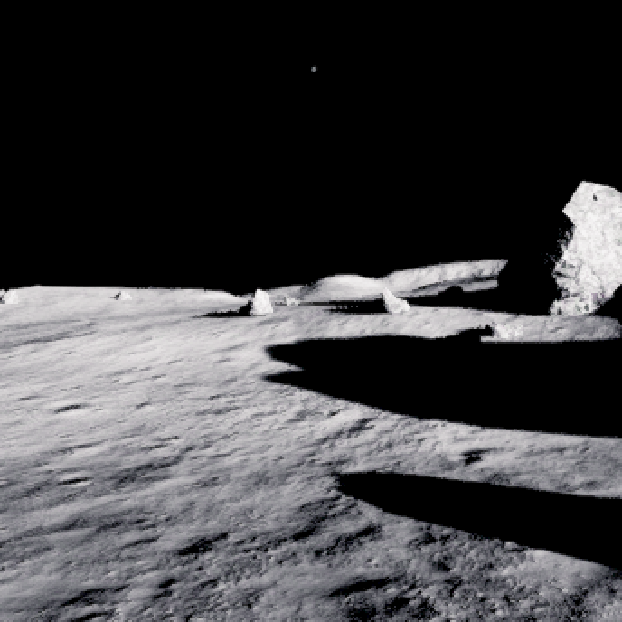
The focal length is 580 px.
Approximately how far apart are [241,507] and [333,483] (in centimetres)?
262

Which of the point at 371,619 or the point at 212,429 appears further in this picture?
the point at 212,429

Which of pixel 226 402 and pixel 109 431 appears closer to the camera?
pixel 109 431

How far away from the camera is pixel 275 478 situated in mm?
14294

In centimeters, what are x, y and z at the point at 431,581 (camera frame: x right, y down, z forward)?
(165, 387, 837)

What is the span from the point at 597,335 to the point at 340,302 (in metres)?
19.1

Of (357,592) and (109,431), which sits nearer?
(357,592)

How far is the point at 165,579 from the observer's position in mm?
8419

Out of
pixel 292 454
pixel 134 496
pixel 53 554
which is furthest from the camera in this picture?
pixel 292 454

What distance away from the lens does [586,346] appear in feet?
101

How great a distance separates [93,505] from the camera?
12.1 m

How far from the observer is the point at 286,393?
2492 centimetres

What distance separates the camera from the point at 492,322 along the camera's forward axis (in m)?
33.6

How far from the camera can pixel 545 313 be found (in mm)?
35621

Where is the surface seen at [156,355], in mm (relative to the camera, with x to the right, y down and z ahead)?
(-8789, 2595, 31585)

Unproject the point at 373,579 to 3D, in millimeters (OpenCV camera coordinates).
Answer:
(857, 3922, 8450)

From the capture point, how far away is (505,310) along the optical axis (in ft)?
122

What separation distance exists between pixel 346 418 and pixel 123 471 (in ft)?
29.3

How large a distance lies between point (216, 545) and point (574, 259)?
101ft

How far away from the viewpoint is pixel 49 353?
32442mm

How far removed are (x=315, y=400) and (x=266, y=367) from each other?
6.04 meters

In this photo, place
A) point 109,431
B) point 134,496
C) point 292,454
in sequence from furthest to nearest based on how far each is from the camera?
point 109,431
point 292,454
point 134,496

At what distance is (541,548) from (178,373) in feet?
69.5
